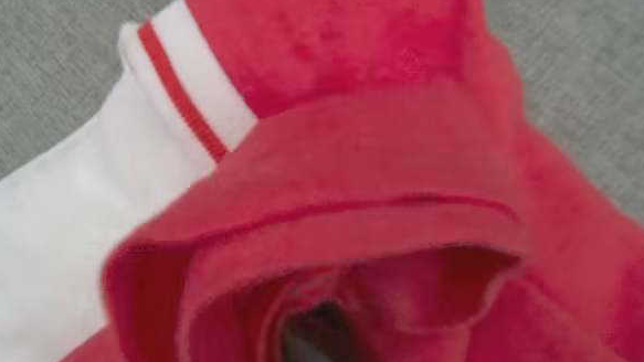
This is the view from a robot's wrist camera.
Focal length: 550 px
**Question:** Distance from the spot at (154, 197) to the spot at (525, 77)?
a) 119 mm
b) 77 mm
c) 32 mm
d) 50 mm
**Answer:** b)

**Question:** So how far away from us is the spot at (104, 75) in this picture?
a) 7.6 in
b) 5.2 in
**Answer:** b)

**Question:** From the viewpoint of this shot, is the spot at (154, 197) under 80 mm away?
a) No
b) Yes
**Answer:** a)

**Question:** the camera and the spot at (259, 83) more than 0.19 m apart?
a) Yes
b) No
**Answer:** b)

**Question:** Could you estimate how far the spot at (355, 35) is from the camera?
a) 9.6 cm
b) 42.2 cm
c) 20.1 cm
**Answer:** a)

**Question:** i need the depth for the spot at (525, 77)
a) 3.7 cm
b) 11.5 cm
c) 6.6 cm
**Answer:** b)

